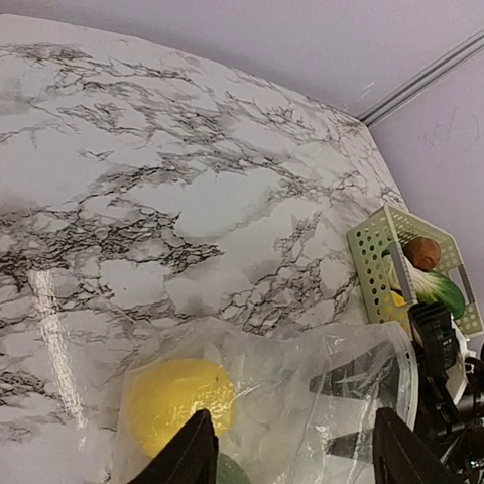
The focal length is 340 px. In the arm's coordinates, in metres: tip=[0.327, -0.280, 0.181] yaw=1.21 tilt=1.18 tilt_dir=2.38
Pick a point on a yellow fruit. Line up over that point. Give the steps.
Yellow fruit: pixel (164, 395)
Going straight down, the gripper lands at: (151, 428)
Offset right in the picture ≈ 0.005 m
Offset up in the picture ≈ 0.021 m
Picture right, in the arm's axes = (cos(yaw), sin(yaw)) = (cos(1.21), sin(1.21)) = (0.353, 0.936)
Picture up, in the arm's axes = (-sin(yaw), cos(yaw)) = (-0.936, 0.353)
Move = offset right × picture right + offset up × picture up = 0.005 × (0.353, 0.936) + 0.021 × (-0.936, 0.353) = (-0.018, 0.012) m
Target = tip + move = (0.327, -0.280) + (-0.018, 0.012) = (0.309, -0.268) m
Length of the move = √((-0.018)² + 0.012²) = 0.022 m
Lined up before the move (within 0.02 m)? 0.022 ≥ 0.02, so no
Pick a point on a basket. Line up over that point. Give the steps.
Basket: pixel (390, 227)
Going straight down, the gripper lands at: (151, 428)
Offset right in the picture ≈ 0.260 m
Offset up in the picture ≈ 0.260 m
Picture right, in the arm's axes = (cos(yaw), sin(yaw)) = (cos(1.21), sin(1.21)) = (0.353, 0.936)
Picture up, in the arm's axes = (-sin(yaw), cos(yaw)) = (-0.936, 0.353)
Move = offset right × picture right + offset up × picture up = 0.260 × (0.353, 0.936) + 0.260 × (-0.936, 0.353) = (-0.152, 0.335) m
Target = tip + move = (0.327, -0.280) + (-0.152, 0.335) = (0.175, 0.055) m
Length of the move = √((-0.152)² + 0.335²) = 0.368 m
Lined up before the move (within 0.02 m)? 0.368 ≥ 0.02, so no
